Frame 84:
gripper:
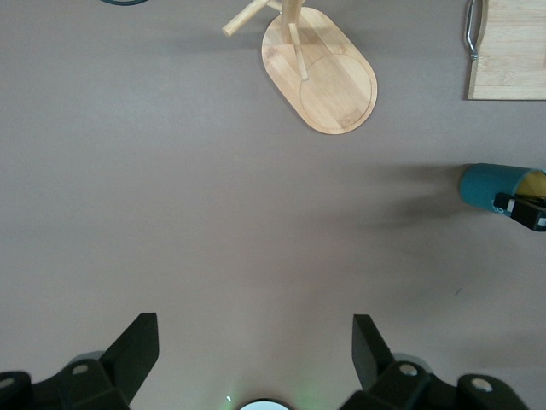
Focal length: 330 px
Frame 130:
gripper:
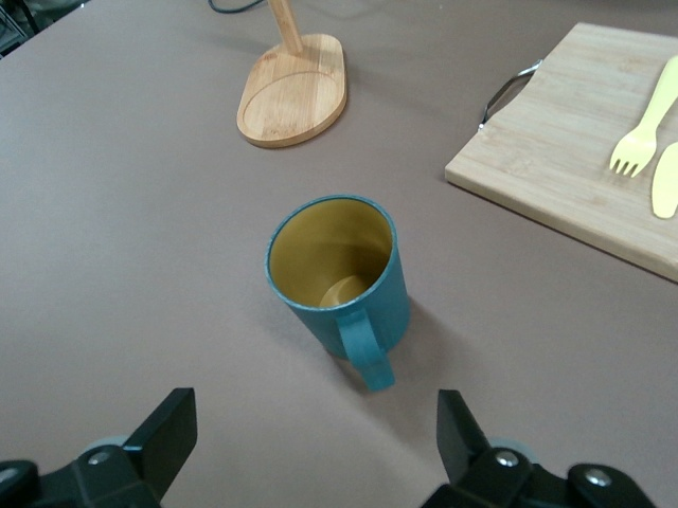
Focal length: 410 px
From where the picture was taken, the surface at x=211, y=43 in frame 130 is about 0.656 m away.
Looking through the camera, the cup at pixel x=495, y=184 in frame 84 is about 0.505 m away.
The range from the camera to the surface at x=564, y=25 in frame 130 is 0.455 m.
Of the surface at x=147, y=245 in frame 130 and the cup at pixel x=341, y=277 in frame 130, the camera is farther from the surface at x=147, y=245 in frame 130.
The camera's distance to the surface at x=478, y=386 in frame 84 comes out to 0.094 m.
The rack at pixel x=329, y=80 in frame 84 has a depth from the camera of 0.542 m.
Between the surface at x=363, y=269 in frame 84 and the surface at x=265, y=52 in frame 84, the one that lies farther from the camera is the surface at x=363, y=269 in frame 84.
